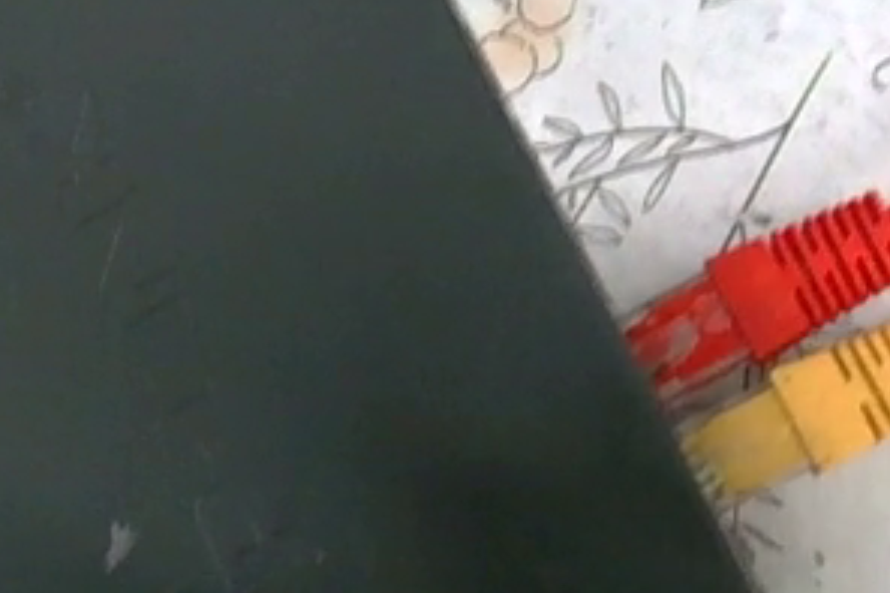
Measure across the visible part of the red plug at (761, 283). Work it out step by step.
Physical size: about 1.4 cm
Opposite edges: (739, 246), (797, 345)
Size in the image = sqrt((797 - 739)^2 + (345 - 246)^2) = 115 px
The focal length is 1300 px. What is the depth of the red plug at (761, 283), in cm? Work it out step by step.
Depth = focal length * physical size / size in the image = 1300 * 1.4 / 115 = 15.8 cm
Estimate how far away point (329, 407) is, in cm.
15.0
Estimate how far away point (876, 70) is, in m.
0.17
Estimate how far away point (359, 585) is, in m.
0.15
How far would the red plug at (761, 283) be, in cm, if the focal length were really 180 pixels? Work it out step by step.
Depth = focal length * physical size / size in the image = 180 * 1.4 / 115 = 2.2 cm
